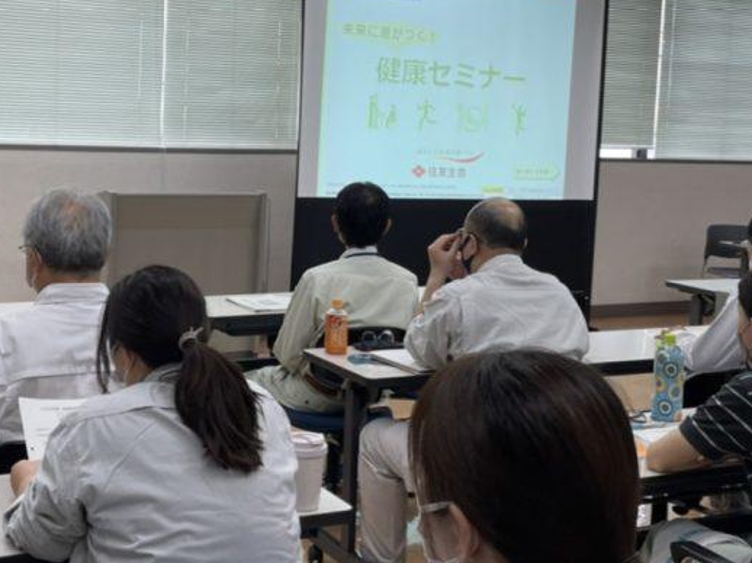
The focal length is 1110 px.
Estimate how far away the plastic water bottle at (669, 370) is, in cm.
317.0
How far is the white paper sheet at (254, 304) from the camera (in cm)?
488.3
